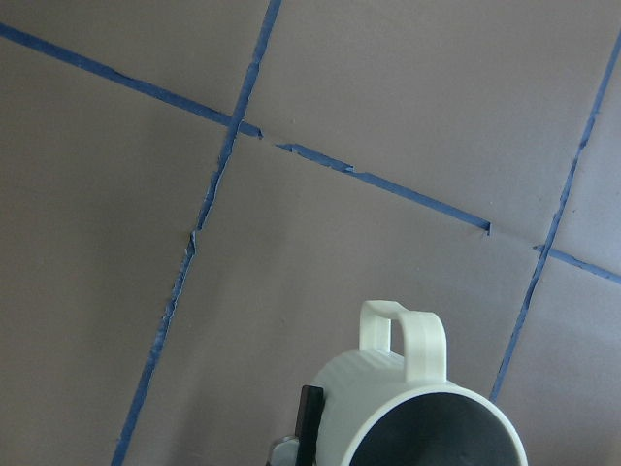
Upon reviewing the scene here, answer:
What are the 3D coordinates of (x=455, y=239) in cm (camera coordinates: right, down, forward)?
(16.1, 0.4, 50.2)

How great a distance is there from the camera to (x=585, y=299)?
0.573 meters

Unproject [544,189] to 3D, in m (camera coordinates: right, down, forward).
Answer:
(0.276, -0.054, 0.532)

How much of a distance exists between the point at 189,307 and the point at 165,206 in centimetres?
9.6

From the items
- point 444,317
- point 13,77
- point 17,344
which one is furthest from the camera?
point 444,317

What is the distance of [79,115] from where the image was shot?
0.373 meters

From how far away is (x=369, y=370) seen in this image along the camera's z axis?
22.9 centimetres

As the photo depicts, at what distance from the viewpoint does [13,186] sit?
1.195ft

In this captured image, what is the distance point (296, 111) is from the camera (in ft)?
1.407

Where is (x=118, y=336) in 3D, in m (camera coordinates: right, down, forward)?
(-0.172, 0.090, 0.403)

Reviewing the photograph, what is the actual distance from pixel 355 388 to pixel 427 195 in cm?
30.7

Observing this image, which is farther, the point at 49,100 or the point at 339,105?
the point at 339,105

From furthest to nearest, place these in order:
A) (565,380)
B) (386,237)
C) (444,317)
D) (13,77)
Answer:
(565,380) > (444,317) > (386,237) > (13,77)

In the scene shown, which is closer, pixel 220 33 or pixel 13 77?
pixel 13 77

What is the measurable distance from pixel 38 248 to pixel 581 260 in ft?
1.957

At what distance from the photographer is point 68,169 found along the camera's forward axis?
0.375 meters

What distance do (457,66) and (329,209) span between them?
20.6cm

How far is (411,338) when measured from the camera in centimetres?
20.5

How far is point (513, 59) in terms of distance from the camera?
1.631 feet

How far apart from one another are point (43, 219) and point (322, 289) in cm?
25.8

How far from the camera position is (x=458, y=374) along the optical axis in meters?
0.525

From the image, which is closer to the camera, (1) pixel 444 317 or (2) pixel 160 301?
(2) pixel 160 301

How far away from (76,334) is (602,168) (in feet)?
2.005
